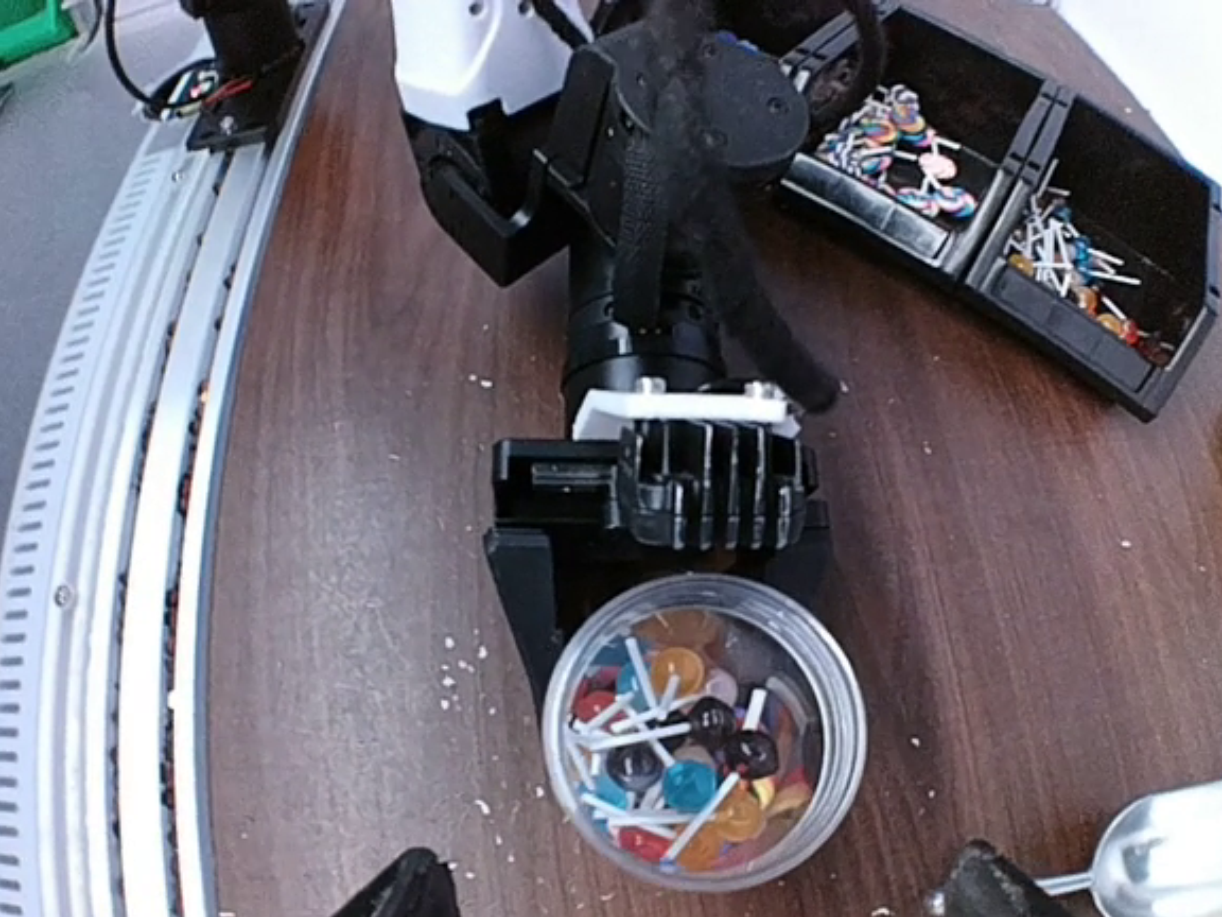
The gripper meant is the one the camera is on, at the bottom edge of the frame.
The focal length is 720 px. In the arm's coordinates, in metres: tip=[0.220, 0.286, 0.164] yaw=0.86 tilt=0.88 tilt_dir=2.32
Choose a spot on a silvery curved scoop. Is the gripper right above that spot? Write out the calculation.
Silvery curved scoop: pixel (1208, 854)
Where the gripper would land: (641, 860)
Error right in the image ≈ 0.216 m
Error up in the image ≈ -0.025 m
Image right, in the arm's axes = (cos(yaw), sin(yaw)) = (cos(0.86), sin(0.86)) = (0.652, 0.758)
Image up, in the arm's axes = (-sin(yaw), cos(yaw)) = (-0.758, 0.652)
Move = error right × image right + error up × image up = 0.216 × (0.652, 0.758) + (-0.025) × (-0.758, 0.652) = (0.160, 0.147) m
Target = tip + move = (0.220, 0.286) + (0.160, 0.147) = (0.380, 0.433) m
Length of the move = √(0.160² + 0.147²) = 0.217 m
Lined up (within 0.02 m)? 0.217 ≥ 0.02, so no
